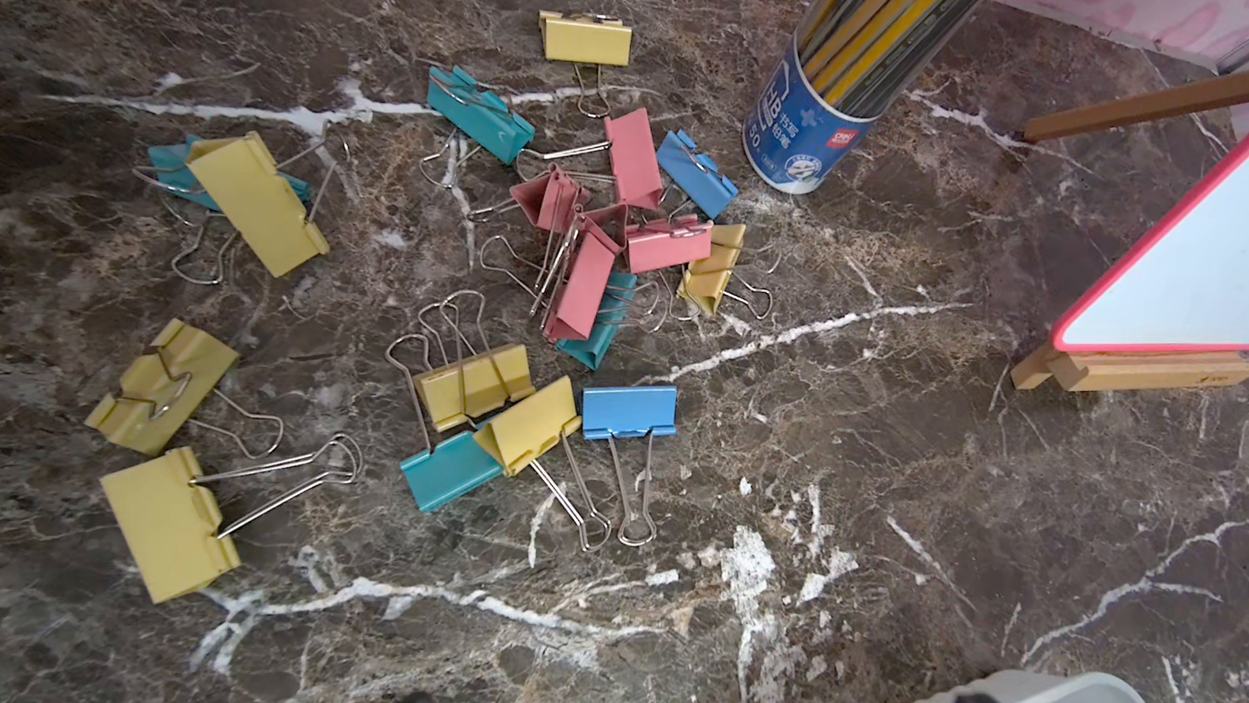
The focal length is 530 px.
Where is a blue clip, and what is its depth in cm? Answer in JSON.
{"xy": [474, 109], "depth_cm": 28.5}
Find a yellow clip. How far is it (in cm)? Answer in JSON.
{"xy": [232, 165], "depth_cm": 21.3}
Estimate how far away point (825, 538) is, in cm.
32.3
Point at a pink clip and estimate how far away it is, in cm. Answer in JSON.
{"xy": [632, 155], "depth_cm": 31.2}
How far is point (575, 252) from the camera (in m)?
0.28
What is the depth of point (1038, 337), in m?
0.42
